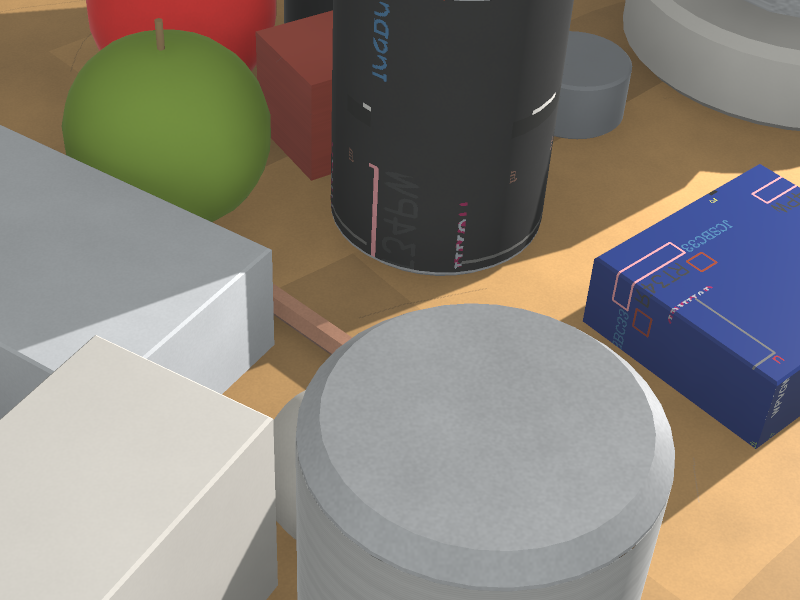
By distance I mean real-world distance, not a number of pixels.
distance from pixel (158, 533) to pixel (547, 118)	7.9 inches.
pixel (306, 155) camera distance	18.7 inches.
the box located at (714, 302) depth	15.6 inches.
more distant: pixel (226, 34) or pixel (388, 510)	Pixel (226, 34).
